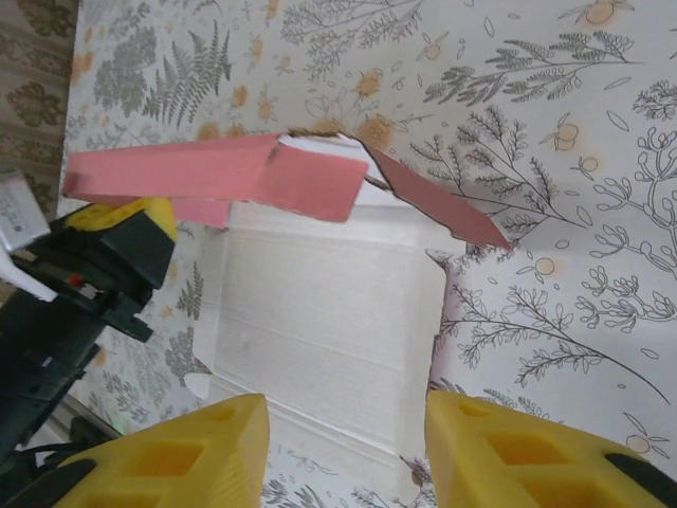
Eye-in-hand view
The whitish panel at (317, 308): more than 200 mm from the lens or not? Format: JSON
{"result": true}
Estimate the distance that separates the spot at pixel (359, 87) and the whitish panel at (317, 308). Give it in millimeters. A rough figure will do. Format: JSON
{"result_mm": 160}
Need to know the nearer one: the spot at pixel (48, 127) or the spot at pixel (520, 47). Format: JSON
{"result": "spot at pixel (520, 47)"}
